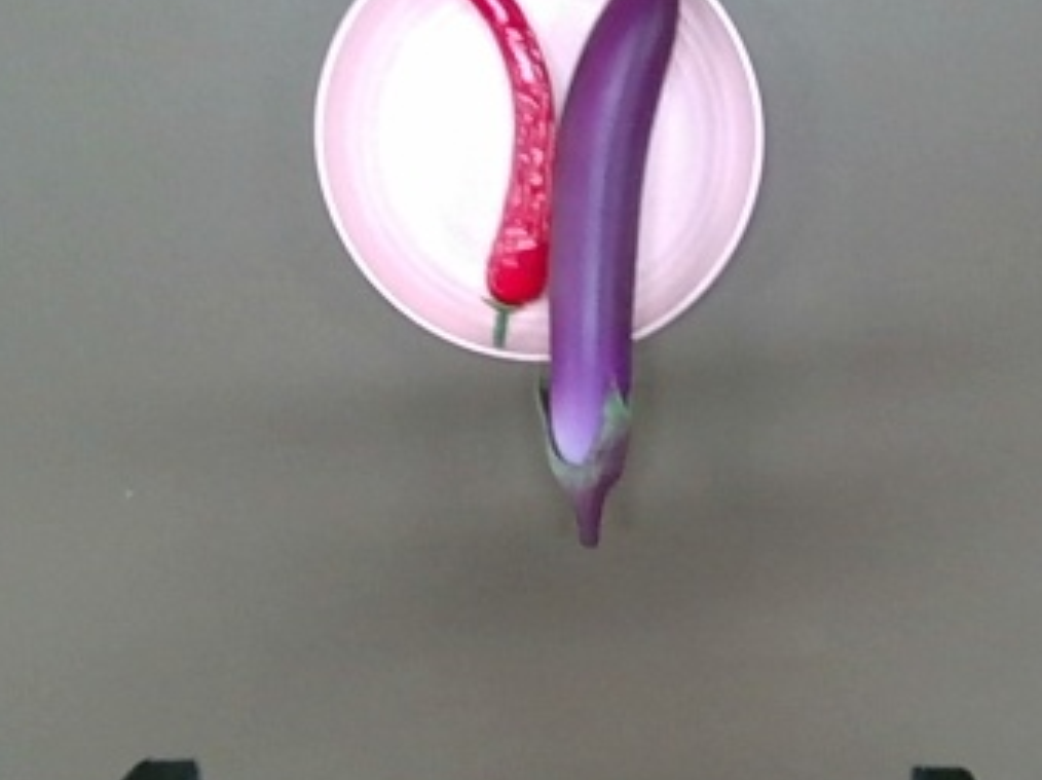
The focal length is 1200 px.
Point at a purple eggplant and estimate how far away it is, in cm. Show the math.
Location: (630, 47)
Edge pixels: (553, 248), (636, 257)
Apparent span = √((636 − 553)² + (257 − 248)²) = 83 px
Physical span ≈ 3.6 cm
Depth = focal length × physical span / apparent span = 1200 × 3.6 / 83 = 52.0 cm
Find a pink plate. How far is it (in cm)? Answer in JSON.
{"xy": [417, 124], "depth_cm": 54.3}
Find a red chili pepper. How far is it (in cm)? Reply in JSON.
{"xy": [519, 257], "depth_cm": 53.8}
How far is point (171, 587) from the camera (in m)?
0.59
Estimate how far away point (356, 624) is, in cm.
59.2
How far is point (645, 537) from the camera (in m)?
0.59
